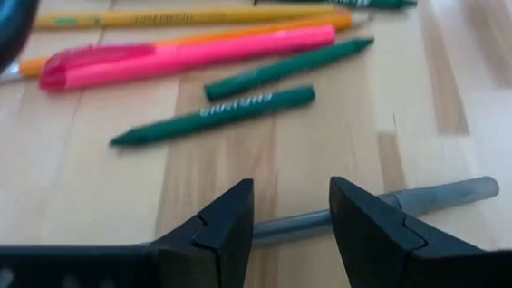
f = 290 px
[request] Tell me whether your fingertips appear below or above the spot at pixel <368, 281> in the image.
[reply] above
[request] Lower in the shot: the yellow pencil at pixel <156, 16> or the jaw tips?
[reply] the jaw tips
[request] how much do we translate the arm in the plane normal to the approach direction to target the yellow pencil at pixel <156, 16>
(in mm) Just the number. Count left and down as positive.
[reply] [+63, -64]
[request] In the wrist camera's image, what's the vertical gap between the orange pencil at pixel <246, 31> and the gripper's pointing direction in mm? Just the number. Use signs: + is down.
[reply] -57
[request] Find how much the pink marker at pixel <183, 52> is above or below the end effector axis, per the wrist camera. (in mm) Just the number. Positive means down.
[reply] -48
